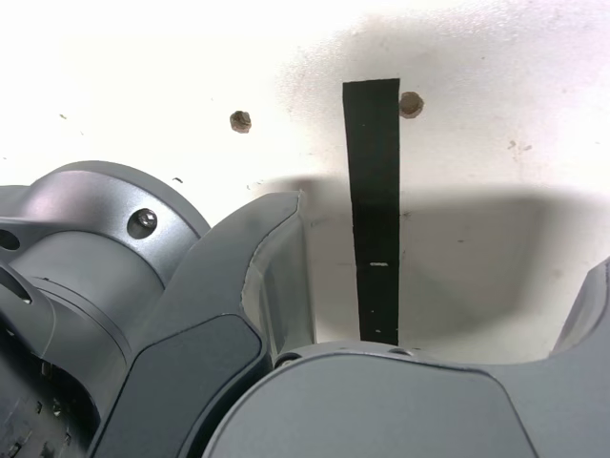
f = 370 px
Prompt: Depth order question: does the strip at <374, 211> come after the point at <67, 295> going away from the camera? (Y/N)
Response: Y.

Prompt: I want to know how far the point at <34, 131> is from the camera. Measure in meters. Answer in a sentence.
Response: The point at <34, 131> sits 0.16 m from the camera.

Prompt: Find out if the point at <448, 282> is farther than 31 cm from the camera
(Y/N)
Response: N.

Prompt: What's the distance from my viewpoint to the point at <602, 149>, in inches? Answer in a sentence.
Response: Along the camera's viewing axis, the point at <602, 149> is 5 in out.

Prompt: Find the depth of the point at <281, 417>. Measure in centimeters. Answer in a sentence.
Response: The point at <281, 417> sits 5 cm from the camera.

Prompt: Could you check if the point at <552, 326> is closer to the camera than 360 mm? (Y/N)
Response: Y.

